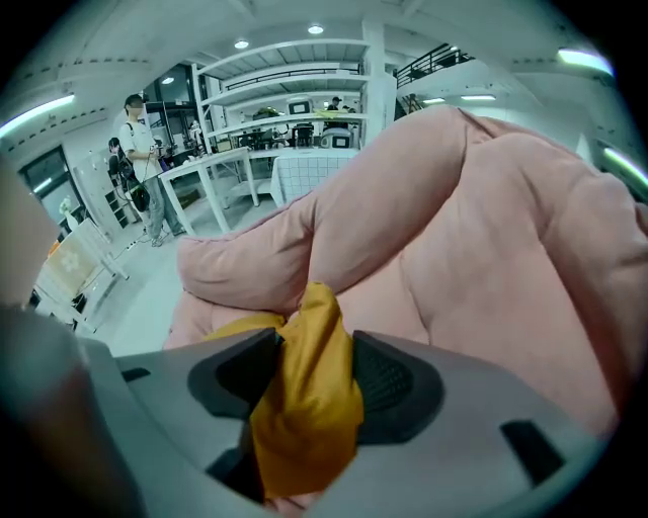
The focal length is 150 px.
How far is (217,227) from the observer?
62.15 inches

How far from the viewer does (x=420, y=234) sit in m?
0.162

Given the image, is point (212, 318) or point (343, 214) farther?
point (212, 318)

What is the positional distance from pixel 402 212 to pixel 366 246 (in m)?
0.064

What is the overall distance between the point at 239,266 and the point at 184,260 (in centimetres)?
16.8

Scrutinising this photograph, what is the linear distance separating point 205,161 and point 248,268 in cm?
119.4

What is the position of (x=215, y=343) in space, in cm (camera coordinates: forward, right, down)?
(6.1, -5.0, 4.2)

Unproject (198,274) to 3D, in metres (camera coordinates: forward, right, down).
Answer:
(0.320, -0.286, 0.039)

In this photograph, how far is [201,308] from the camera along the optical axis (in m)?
0.360

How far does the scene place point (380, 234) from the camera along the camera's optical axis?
0.611 feet

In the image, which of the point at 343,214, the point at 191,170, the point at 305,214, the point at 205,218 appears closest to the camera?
the point at 343,214

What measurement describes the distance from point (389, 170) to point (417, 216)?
0.066m

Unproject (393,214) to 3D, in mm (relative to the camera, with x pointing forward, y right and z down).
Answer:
(171, 93, -53)

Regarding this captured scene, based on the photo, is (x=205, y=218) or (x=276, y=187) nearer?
(x=276, y=187)

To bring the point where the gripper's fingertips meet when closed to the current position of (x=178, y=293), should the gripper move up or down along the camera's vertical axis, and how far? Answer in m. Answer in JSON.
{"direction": "down", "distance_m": 0.218}

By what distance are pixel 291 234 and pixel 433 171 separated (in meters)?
0.235

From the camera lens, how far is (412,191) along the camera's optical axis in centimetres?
15.0

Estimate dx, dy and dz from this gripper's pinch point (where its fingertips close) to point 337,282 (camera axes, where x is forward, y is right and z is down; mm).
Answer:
(136, 41, -14)

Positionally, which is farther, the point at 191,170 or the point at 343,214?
the point at 191,170

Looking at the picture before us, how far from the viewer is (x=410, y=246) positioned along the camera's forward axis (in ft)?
0.547

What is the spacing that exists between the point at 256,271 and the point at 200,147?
1.337 meters

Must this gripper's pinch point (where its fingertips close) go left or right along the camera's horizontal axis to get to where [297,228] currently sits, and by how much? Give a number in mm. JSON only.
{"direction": "left", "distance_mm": 28}

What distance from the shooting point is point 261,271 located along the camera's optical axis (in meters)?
0.304

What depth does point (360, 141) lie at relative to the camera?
177.1cm

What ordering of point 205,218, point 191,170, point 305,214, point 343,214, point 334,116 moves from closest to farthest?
point 343,214 < point 305,214 < point 191,170 < point 334,116 < point 205,218

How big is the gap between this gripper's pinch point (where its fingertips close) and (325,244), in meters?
0.164

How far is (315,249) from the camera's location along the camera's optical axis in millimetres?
270
